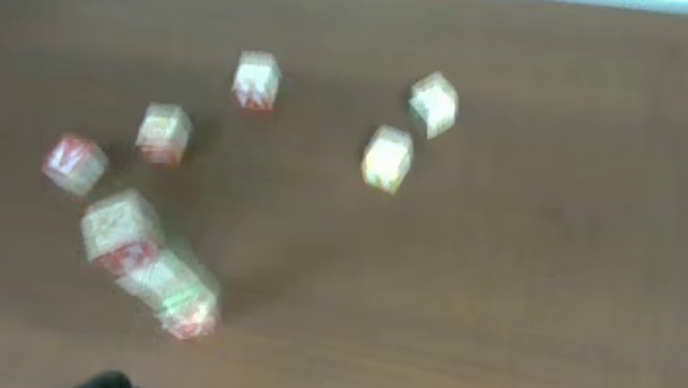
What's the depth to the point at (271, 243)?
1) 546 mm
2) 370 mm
1
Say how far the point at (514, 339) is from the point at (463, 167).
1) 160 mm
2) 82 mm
1
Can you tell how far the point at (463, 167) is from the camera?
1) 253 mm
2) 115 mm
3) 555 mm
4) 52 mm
3
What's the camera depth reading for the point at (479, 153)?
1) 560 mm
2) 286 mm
1
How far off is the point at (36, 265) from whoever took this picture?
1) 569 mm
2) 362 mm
1
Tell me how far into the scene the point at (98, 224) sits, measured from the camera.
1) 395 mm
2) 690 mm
1
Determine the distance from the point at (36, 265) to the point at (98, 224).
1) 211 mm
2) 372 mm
1
